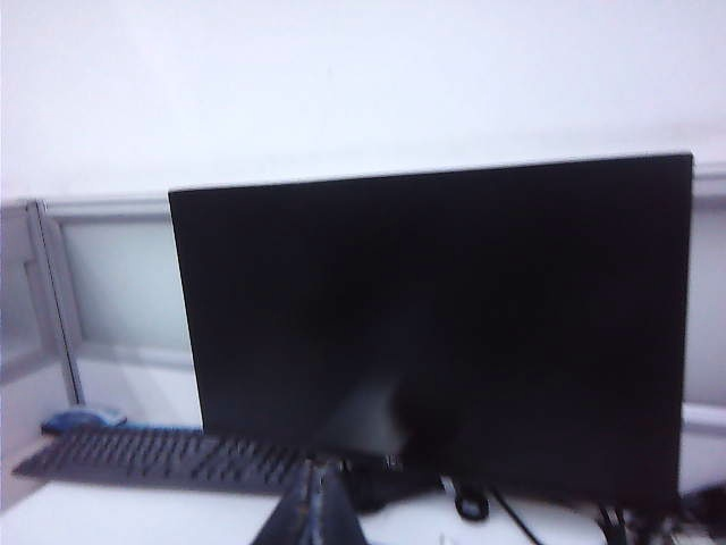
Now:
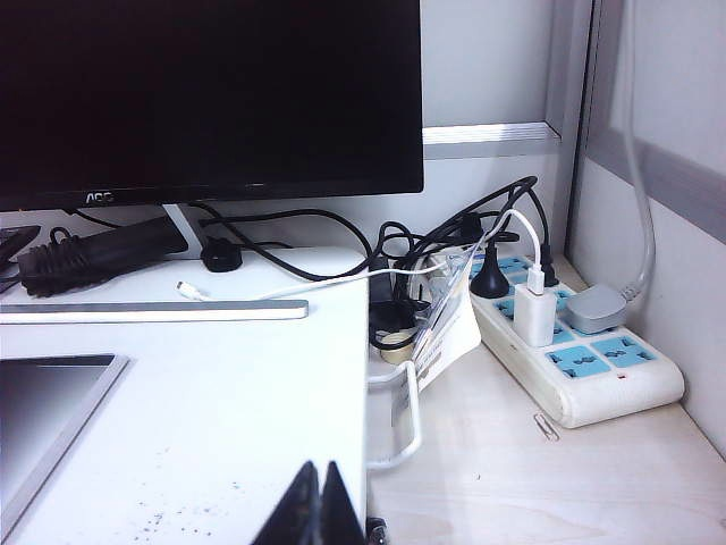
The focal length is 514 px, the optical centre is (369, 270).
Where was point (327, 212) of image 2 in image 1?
hidden
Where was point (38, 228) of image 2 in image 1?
hidden
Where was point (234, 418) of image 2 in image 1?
out of view
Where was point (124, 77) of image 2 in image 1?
[427, 386]
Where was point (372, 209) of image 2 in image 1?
hidden
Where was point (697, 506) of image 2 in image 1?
out of view
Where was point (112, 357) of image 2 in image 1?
out of view
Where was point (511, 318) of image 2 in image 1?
out of view
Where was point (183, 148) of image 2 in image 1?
[462, 440]
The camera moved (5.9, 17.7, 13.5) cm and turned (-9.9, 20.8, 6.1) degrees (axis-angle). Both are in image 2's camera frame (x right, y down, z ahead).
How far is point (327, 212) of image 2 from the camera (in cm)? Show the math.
Same point in image 1: hidden, so can't triangulate
Estimated depth ≈ 57.1 cm
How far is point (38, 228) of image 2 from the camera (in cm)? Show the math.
Same point in image 1: hidden, so can't triangulate
Estimated depth ≈ 57.2 cm
